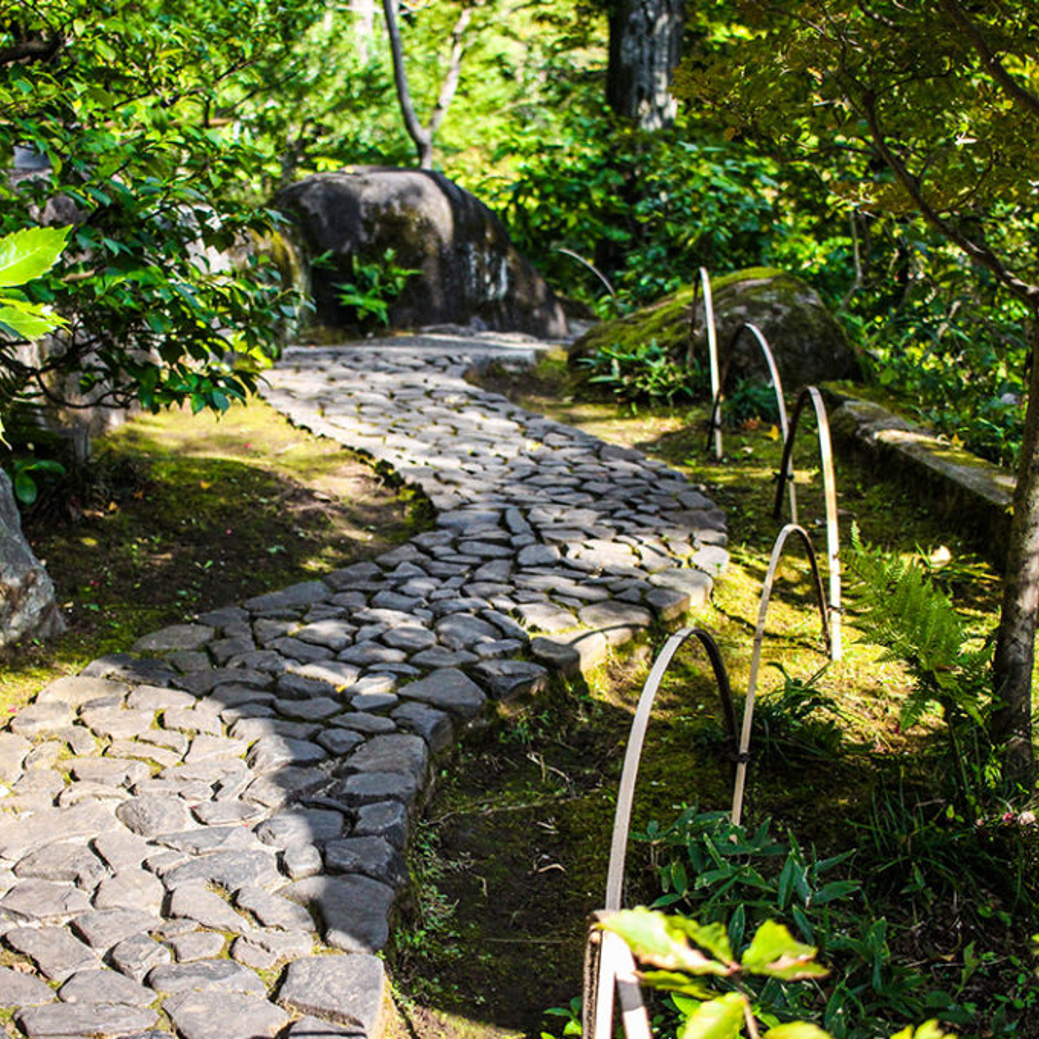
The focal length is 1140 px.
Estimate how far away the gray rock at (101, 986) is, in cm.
250.6
